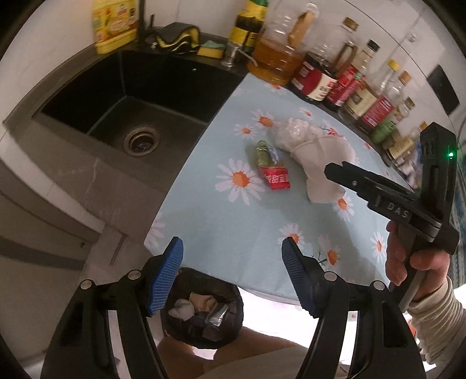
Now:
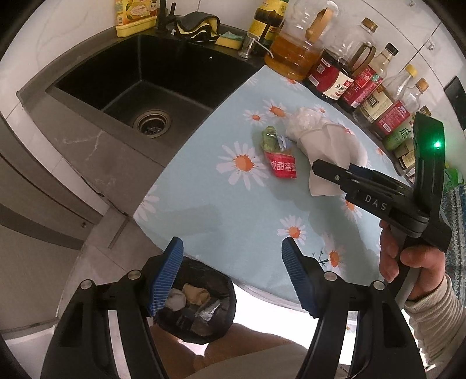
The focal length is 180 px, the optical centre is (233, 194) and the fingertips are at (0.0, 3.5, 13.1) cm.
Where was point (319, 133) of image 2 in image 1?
[311, 146]
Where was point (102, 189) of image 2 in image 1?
[108, 219]
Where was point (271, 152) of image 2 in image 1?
[266, 167]
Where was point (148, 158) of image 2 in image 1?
[147, 185]
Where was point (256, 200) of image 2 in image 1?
[256, 214]
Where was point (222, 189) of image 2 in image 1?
[223, 208]
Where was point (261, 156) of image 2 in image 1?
[256, 171]
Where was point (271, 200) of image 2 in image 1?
[269, 212]
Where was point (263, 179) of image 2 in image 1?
[260, 193]
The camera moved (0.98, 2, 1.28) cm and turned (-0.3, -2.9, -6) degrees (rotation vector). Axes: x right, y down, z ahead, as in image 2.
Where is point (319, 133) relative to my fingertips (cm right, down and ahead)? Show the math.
In image 1: (311, 146)
Lens distortion: too large to triangulate
Depth ≈ 19.8 cm
Right of the camera ≈ 10.7 cm
Down from the camera ≈ -7.7 cm
From the fingertips = (right, down, depth) - fingertips = (10.7, -7.7, 19.8) - (0.0, 3.5, 13.1) = (10.7, -11.2, 6.7) cm
Between the fingers? no
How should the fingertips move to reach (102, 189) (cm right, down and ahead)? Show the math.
In image 1: (108, 219)
Lens distortion: too large to triangulate
Depth ≈ 16.4 cm
Right of the camera ≈ -14.8 cm
Down from the camera ≈ -0.6 cm
From the fingertips = (right, down, depth) - fingertips = (-14.8, -0.6, 16.4) - (0.0, 3.5, 13.1) = (-14.8, -4.1, 3.3) cm
Between the fingers? no
